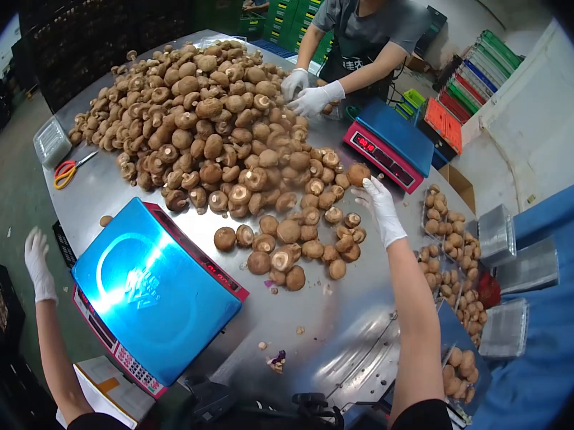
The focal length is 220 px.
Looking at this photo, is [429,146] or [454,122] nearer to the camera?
[429,146]

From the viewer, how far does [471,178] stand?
3.706ft

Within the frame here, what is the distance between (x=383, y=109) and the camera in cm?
66.3

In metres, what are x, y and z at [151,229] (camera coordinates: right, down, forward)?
(-0.245, 0.026, 0.343)

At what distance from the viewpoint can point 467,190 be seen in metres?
1.259

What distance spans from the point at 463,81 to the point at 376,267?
7.452 feet

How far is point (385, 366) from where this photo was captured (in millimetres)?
344

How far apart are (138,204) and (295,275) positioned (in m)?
0.349

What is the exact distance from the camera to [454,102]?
1.624 meters

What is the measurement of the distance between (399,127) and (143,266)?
79.3 cm

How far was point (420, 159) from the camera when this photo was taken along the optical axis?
59.5 cm

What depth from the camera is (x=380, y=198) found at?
0.413 m

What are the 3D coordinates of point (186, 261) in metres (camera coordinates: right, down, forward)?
(-0.169, 0.078, 0.338)

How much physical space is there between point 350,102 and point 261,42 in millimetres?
2080

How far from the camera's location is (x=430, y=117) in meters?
1.199

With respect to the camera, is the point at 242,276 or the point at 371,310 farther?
the point at 371,310

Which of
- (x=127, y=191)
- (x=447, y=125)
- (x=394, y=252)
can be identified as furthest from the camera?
(x=447, y=125)

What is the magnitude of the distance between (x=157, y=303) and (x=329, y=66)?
1083 millimetres

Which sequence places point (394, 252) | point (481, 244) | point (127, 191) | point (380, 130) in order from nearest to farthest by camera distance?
point (394, 252) → point (127, 191) → point (380, 130) → point (481, 244)

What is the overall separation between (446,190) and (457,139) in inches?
37.20

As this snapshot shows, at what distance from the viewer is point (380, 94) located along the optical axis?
0.808 meters

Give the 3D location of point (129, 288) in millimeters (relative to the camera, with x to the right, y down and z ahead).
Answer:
(-274, 128, 295)

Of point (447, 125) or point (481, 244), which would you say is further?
point (447, 125)
